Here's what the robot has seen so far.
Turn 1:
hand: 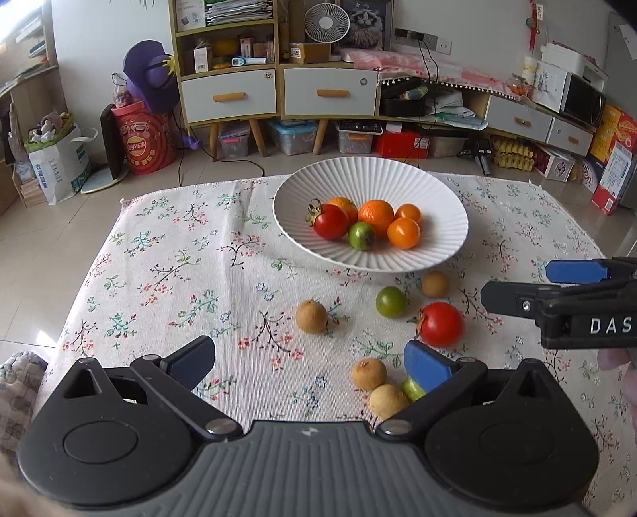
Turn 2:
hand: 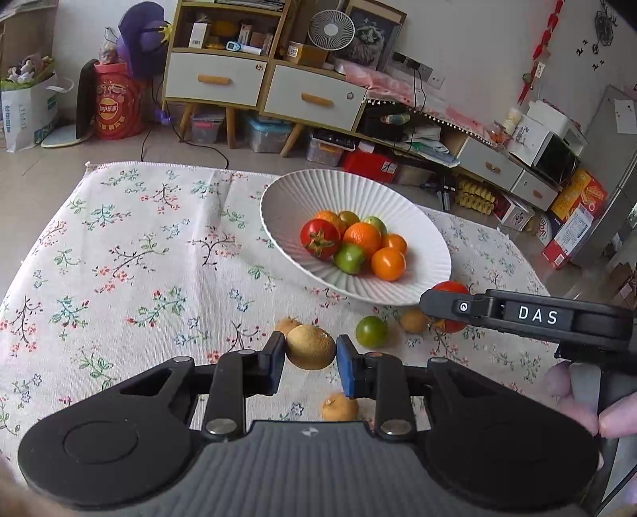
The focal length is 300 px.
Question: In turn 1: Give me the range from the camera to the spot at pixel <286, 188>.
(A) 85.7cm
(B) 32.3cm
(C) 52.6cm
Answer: B

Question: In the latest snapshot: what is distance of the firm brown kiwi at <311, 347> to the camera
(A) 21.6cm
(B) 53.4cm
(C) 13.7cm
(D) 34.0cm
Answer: C

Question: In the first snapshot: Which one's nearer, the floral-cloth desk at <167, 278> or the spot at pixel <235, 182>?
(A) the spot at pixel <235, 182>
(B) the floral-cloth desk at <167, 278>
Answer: B

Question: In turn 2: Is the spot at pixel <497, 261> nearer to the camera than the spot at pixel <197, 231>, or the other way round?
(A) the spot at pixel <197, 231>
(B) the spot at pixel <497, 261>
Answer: A

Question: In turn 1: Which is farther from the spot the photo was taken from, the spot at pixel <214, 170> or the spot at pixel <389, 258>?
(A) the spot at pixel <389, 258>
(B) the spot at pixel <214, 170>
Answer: B

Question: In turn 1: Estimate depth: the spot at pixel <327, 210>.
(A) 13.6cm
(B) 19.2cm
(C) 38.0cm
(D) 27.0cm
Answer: D

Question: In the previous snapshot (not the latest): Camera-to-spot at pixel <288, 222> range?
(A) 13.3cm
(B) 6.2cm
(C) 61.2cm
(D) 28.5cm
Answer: D

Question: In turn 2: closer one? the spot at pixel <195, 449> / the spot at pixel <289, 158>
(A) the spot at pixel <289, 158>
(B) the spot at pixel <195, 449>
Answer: B

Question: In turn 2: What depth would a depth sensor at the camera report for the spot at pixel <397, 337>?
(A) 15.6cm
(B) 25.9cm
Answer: B

